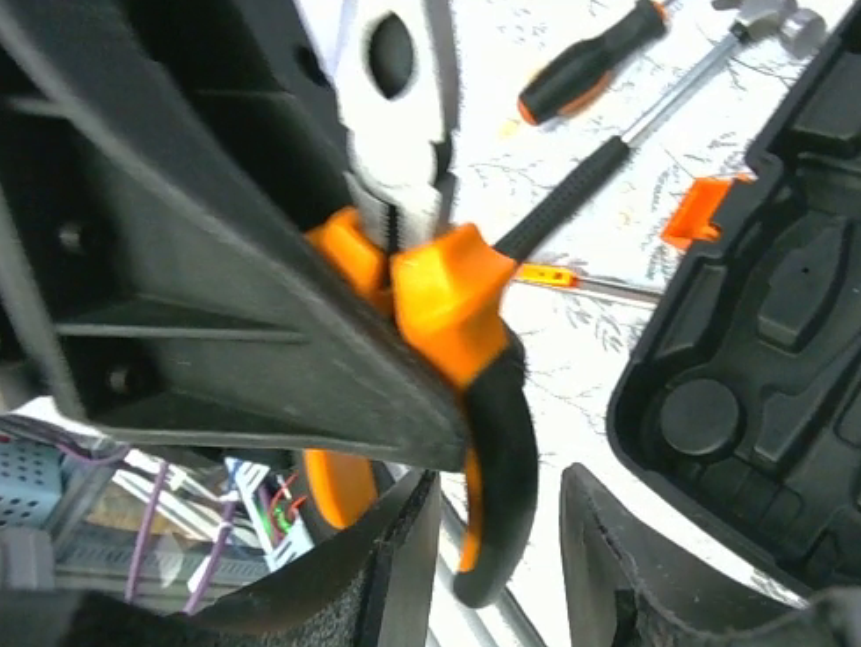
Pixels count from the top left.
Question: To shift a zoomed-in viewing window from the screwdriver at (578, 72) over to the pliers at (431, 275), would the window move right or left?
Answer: left

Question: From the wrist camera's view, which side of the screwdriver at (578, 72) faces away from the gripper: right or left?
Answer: right

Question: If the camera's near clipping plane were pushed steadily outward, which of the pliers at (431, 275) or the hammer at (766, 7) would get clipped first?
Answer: the pliers

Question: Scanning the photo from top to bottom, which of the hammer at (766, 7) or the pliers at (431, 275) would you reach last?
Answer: the pliers

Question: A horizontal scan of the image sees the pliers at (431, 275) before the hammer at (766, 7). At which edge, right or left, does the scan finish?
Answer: right

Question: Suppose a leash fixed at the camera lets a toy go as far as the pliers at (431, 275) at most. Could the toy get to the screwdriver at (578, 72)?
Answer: no

